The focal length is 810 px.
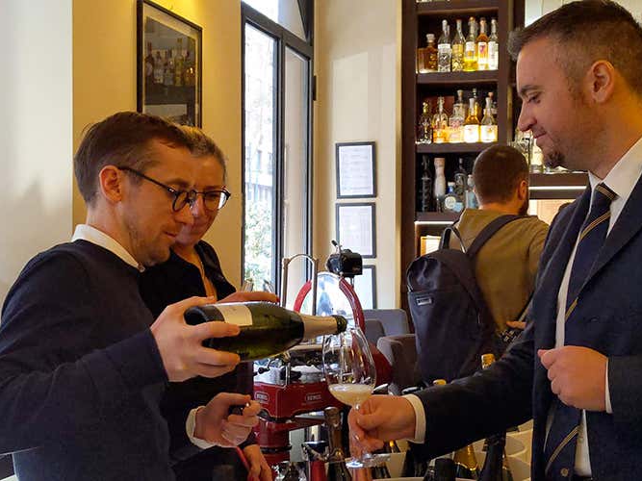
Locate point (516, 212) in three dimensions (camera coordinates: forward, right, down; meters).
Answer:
(3.13, 0.75, -0.11)

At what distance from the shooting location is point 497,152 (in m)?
3.10

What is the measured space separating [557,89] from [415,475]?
2.64 feet

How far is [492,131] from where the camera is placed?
540 cm

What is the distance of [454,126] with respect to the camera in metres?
5.49

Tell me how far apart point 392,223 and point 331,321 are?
3.96 metres

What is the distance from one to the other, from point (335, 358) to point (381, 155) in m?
3.95

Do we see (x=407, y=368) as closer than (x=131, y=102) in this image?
No

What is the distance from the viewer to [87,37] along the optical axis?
8.54ft

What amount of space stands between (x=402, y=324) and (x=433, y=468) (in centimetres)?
335

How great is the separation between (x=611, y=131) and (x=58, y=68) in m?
1.74

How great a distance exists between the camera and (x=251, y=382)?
2185mm

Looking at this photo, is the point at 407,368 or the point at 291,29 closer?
the point at 407,368

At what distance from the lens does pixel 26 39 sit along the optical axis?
2545 millimetres

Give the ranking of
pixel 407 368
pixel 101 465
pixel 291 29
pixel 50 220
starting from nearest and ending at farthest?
pixel 101 465
pixel 50 220
pixel 407 368
pixel 291 29

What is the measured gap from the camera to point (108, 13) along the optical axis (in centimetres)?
272

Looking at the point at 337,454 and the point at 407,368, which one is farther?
the point at 407,368

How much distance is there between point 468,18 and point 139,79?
327 cm

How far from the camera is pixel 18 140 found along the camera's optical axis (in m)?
2.58

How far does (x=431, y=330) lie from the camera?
2.96 m

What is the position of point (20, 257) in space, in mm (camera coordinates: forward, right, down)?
(2565, -943, 53)

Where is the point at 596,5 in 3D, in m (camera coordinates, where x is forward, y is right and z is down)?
(1.55, 0.52, -0.45)

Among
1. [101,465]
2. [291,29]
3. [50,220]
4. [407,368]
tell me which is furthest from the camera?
[291,29]
